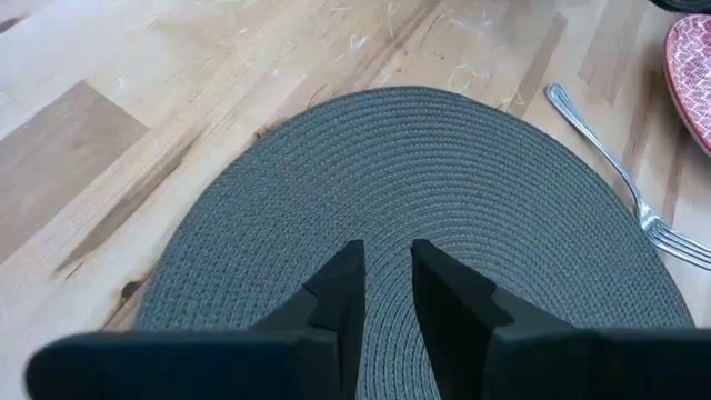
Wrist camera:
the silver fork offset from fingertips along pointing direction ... 14.9 centimeters
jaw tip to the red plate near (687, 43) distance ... 41.5 centimeters
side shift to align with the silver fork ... right 23.0 centimeters
